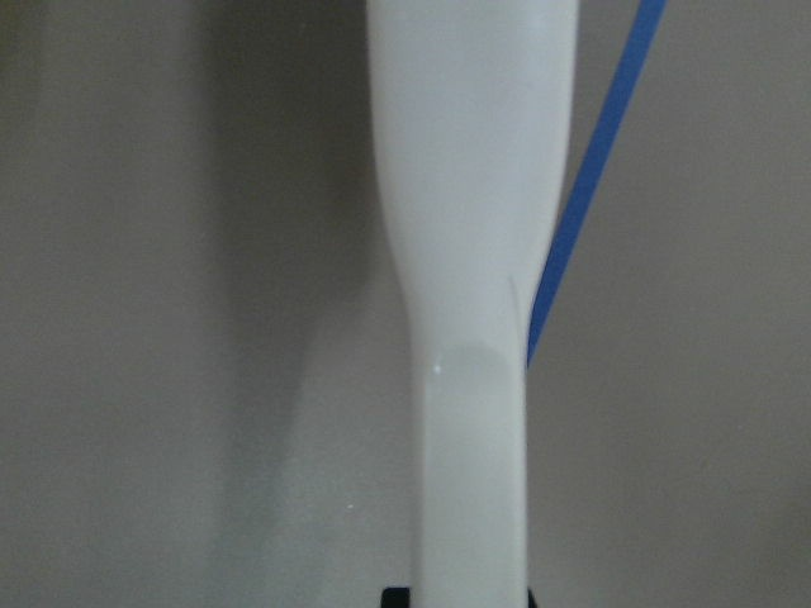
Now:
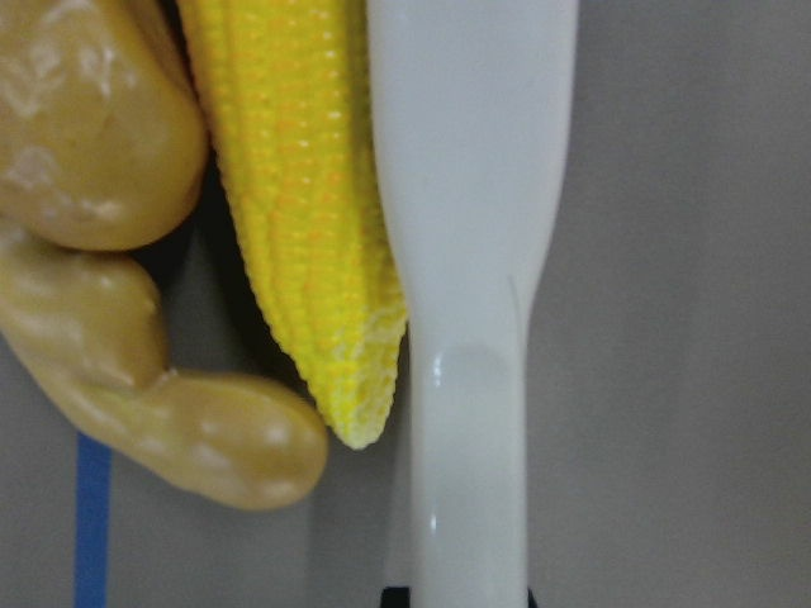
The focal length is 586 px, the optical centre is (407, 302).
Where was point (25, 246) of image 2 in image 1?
out of view
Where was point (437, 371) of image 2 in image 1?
moved
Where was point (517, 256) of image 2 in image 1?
moved
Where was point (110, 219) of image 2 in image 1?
out of view
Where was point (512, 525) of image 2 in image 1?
moved
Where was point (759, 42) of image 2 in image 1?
out of view
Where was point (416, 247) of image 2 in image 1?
moved
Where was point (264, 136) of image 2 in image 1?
out of view
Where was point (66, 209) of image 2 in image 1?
out of view
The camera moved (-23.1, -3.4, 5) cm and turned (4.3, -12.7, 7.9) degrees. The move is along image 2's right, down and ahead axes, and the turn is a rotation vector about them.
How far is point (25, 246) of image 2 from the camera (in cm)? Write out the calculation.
Same point in image 1: out of view, so can't triangulate
Depth ≈ 12.4 cm
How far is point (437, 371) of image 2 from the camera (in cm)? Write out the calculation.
Same point in image 1: it moved, so can't triangulate
Depth ≈ 10.7 cm
